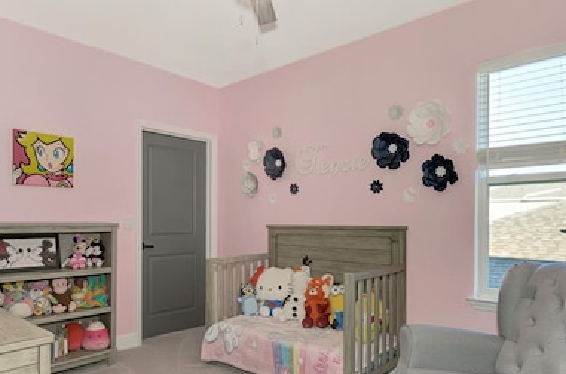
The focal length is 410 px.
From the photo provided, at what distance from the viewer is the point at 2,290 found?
288 centimetres

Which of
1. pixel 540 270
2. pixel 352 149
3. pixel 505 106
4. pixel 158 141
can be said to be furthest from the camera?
pixel 158 141

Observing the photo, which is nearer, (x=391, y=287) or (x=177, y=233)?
(x=391, y=287)

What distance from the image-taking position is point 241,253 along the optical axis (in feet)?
13.9

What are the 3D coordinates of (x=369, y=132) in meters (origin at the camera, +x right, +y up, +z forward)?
(0.69, 0.42, 3.34)

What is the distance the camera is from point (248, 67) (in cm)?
404

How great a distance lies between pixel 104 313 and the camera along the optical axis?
329 centimetres

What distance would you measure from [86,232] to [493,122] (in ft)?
10.2

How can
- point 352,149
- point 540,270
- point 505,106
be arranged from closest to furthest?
point 540,270
point 505,106
point 352,149

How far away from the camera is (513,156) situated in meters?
2.66

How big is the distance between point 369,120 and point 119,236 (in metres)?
2.39

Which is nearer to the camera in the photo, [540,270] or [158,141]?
[540,270]

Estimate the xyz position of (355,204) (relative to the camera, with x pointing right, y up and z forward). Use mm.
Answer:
(595, -150, 3388)

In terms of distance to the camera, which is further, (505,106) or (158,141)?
(158,141)

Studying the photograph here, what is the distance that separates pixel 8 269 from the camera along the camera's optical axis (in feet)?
9.53

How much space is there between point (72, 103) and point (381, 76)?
250 centimetres

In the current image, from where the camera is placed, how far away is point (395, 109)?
317 cm

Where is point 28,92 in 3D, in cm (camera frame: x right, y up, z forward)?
(-193, 71, 316)

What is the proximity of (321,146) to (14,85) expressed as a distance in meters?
2.43

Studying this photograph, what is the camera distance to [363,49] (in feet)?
11.2

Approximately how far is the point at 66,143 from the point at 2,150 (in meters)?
0.45

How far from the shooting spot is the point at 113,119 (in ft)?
12.0

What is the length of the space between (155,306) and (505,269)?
10.0 ft
